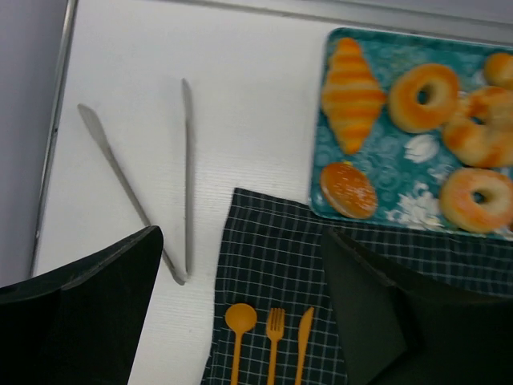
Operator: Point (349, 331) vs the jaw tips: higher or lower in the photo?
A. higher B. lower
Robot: B
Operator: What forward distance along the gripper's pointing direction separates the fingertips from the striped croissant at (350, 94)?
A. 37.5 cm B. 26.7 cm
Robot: B
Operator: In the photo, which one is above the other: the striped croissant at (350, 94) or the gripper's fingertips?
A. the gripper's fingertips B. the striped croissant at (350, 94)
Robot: B
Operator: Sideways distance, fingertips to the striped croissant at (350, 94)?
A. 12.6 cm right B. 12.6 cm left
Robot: A
